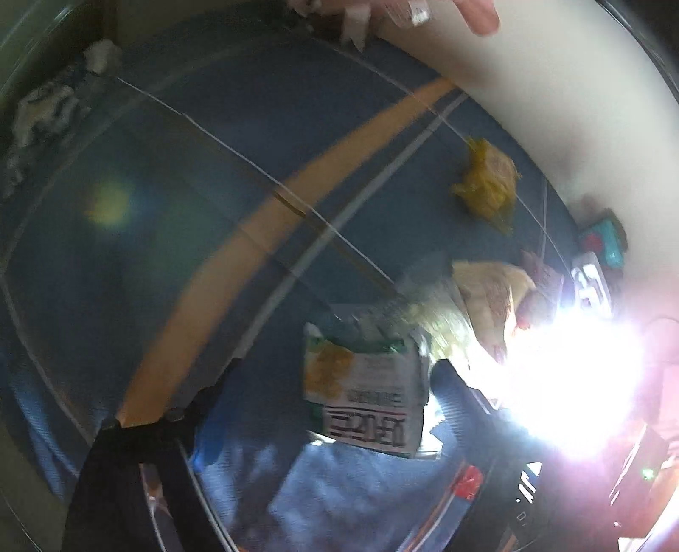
Estimate depth: point (x=142, y=131). Answer in a sentence.
The estimated depth of point (x=142, y=131) from the camera is 14.9 centimeters.
Please report the distance between the lens and point (x=270, y=117). Answer in a sentence.
Point (x=270, y=117) has a depth from the camera of 19.0 centimeters.
Range to point (x=291, y=334)? Answer in a sentence.
The distance between the camera and point (x=291, y=334) comes out to 16.1 centimeters.
In terms of depth, which comes first from the camera: point (x=142, y=304) or point (x=271, y=91)? Answer in a sentence.
From the camera's viewpoint, the closer of point (x=142, y=304) and point (x=271, y=91) is point (x=142, y=304).
What's the length of the vector from point (x=198, y=251) to point (x=142, y=131)? Answer in a sentence.
Between point (x=198, y=251) and point (x=142, y=131), the distance is 13.9 centimeters.
Not the pixel distance, the real one: how far is point (x=155, y=143) from point (x=142, y=304)? Answer in a sentence.
The vector from point (x=155, y=143) to point (x=142, y=304) has a length of 13.4 centimeters.
